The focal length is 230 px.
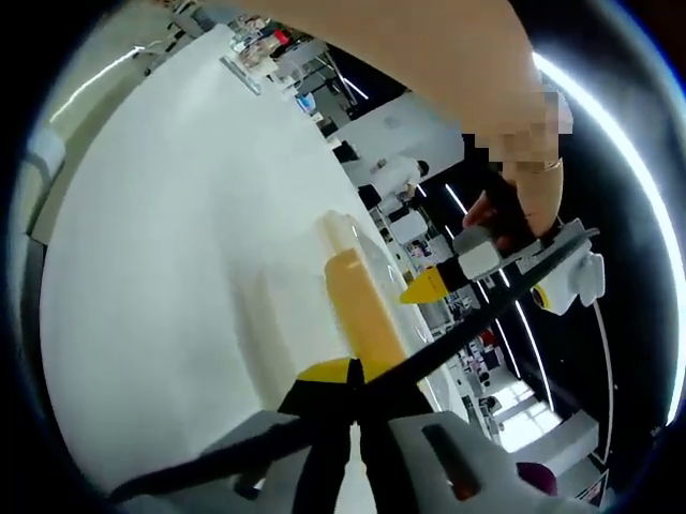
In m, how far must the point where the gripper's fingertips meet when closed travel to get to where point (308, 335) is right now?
0.077

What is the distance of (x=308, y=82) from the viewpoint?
3.494m

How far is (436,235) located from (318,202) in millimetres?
4413

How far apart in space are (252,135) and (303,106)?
139.8 centimetres

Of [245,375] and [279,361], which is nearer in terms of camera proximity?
[245,375]

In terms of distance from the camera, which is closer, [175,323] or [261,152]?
[175,323]

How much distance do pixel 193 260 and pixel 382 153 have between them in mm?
3207

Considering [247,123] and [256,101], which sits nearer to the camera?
[247,123]

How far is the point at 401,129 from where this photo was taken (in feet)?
9.390

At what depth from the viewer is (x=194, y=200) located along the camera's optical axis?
0.437 feet

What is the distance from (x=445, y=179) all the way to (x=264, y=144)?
465.1 centimetres

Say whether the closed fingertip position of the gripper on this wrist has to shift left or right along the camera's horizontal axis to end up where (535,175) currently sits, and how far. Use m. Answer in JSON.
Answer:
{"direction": "right", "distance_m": 0.121}

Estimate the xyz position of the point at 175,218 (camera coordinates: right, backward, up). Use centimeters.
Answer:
(-11.5, -11.0, 2.7)

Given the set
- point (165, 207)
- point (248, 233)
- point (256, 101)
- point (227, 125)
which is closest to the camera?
point (165, 207)

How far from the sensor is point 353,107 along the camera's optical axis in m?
3.283

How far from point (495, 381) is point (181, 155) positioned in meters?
5.959

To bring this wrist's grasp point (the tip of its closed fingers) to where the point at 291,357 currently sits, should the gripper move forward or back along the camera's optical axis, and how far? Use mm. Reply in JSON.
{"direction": "forward", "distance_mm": 23}

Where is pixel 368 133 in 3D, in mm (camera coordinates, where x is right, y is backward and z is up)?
(207, -3026, 1926)

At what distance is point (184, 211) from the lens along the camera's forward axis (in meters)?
0.121

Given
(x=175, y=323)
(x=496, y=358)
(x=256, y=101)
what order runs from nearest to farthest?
(x=175, y=323)
(x=256, y=101)
(x=496, y=358)

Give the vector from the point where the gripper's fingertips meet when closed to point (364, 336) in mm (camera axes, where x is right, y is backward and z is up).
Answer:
(-5, 0, 10)

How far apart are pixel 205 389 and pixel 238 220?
0.142 metres

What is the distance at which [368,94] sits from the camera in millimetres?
3231

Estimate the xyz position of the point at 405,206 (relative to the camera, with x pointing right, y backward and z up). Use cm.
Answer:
(71.1, -302.2, 75.8)

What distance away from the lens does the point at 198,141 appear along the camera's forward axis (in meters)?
0.161

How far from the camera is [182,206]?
0.120m

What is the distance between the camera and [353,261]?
14.4 cm
